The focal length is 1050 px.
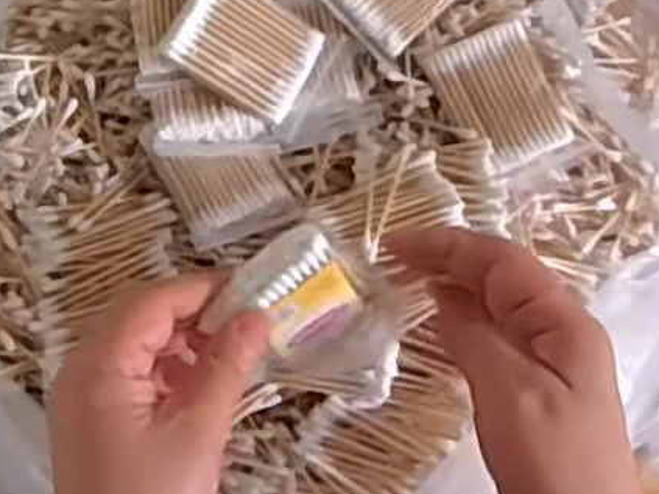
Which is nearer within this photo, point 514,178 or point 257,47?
point 257,47

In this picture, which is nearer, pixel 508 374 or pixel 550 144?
pixel 508 374

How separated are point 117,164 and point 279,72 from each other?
10.3 cm

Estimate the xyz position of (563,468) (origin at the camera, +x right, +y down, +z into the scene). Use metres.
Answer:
(0.084, 0.080, 0.396)

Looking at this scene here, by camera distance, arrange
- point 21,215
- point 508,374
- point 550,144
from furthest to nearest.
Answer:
point 550,144 → point 21,215 → point 508,374

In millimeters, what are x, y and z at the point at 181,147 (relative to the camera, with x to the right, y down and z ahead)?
(-77, -52, 544)

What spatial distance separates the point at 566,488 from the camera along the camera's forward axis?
1.302 feet

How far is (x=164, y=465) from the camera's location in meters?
0.369

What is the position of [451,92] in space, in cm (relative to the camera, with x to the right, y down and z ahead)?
(6.5, -8.3, 57.1)

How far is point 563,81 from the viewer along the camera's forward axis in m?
0.590

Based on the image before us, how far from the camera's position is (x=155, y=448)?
0.369 metres

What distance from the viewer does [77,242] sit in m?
0.524

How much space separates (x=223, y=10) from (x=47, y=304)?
6.84 inches

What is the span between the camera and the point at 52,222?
0.525m

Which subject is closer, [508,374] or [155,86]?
[508,374]

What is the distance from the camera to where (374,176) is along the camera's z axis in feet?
1.795

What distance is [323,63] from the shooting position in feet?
1.841

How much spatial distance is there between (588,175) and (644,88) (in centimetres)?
6.0

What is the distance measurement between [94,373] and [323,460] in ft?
0.624

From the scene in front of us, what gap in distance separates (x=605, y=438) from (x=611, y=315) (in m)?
0.175

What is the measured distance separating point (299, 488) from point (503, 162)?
20.1 centimetres

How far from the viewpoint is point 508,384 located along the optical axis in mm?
400

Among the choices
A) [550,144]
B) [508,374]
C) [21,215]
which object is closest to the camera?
[508,374]
